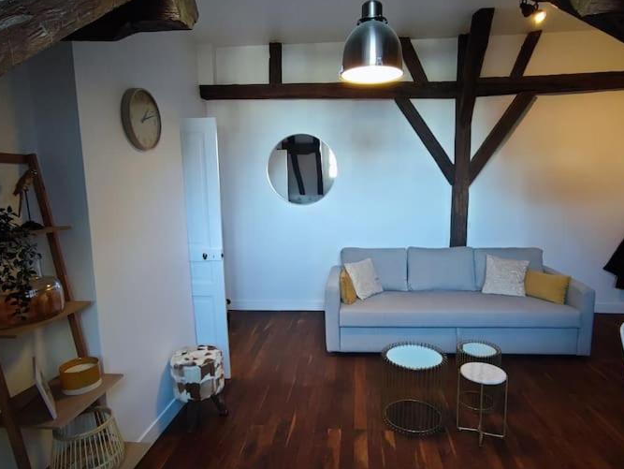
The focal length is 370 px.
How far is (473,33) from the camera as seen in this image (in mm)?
3265

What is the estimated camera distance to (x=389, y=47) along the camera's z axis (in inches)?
66.3

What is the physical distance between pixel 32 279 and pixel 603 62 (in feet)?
16.6

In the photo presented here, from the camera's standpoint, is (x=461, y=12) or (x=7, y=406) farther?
(x=461, y=12)

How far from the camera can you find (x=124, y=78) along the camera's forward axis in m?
2.14

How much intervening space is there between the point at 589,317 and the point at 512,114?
2.08 m

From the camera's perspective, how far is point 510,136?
3929mm

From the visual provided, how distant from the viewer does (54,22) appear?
0.80m

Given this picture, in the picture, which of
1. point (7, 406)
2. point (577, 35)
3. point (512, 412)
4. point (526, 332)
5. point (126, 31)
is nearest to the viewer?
point (126, 31)

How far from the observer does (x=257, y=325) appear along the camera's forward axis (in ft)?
13.3

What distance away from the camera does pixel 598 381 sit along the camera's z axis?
108 inches

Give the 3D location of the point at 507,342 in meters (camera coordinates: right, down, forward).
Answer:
(1.69, 0.93, 3.12)

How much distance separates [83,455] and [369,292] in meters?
2.43

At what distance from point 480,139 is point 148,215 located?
3414 millimetres

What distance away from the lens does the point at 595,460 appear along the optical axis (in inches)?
78.2

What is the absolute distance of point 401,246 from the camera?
4234 mm

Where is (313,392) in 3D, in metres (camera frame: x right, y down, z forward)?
(0.02, 1.17, 2.74)

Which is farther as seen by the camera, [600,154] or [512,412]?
[600,154]

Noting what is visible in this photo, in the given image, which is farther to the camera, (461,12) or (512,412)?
(461,12)

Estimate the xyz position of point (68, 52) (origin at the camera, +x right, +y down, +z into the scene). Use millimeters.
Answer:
(-1088, -815, 1712)

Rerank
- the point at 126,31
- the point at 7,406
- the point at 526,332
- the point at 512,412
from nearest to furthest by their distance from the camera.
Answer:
the point at 126,31 → the point at 7,406 → the point at 512,412 → the point at 526,332

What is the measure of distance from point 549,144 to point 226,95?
3.49 meters

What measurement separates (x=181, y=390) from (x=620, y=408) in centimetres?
293
